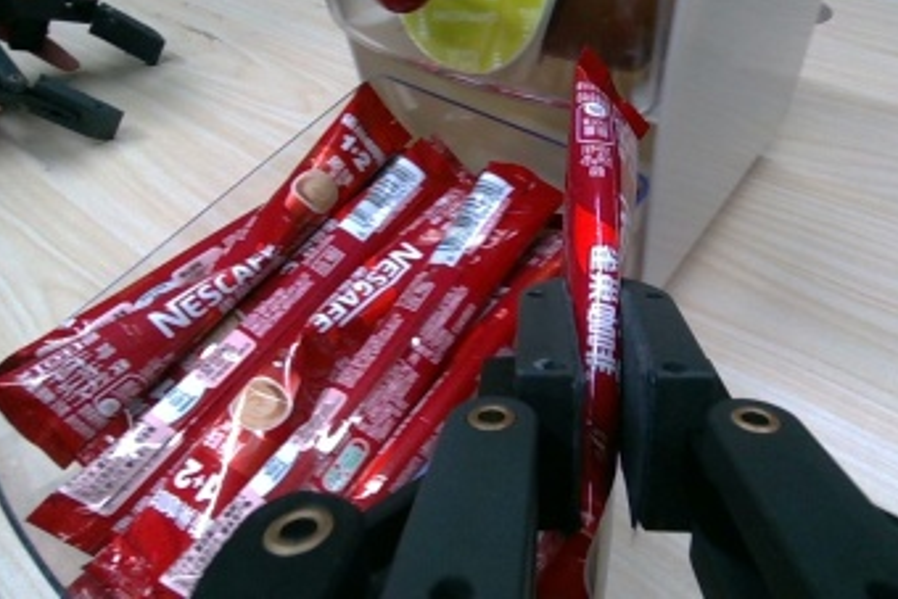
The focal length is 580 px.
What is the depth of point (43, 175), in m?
0.326
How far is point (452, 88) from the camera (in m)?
0.192
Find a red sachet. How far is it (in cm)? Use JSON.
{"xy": [56, 391], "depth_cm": 14.0}
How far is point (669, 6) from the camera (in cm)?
12.5
